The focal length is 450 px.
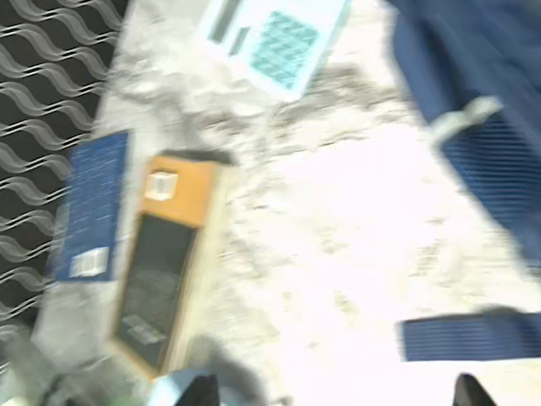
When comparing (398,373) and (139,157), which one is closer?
(398,373)

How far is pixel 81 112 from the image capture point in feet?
2.504

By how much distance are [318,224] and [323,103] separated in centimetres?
10.5

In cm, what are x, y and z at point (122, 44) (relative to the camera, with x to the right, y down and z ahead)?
(-22.2, -23.0, 70.6)

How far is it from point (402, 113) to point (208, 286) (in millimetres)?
262

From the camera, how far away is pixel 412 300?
1.069 feet

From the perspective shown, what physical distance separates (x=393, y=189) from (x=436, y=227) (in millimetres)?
46

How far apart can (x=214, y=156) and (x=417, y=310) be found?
283 mm

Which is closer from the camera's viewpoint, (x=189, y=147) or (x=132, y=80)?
(x=189, y=147)

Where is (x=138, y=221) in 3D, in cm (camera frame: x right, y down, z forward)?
(-15.3, 1.7, 57.1)

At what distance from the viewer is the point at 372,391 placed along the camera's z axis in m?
0.340

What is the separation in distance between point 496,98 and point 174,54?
0.459 meters

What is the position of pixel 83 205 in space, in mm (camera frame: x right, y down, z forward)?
(-253, -1, 675)

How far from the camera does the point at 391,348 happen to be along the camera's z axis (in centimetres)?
33.3

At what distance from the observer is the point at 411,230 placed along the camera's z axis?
334 millimetres

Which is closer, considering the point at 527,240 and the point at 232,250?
the point at 527,240

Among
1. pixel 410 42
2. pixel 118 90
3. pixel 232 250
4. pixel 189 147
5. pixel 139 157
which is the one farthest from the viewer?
pixel 118 90

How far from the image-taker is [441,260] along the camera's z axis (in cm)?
31.4

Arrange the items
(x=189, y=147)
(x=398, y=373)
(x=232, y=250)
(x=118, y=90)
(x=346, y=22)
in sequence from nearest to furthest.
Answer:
(x=398, y=373) → (x=346, y=22) → (x=232, y=250) → (x=189, y=147) → (x=118, y=90)

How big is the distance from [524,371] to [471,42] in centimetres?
19.4

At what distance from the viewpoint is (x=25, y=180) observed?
733 millimetres

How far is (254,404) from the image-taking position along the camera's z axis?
0.419 metres

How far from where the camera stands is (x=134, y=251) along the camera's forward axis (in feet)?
1.856
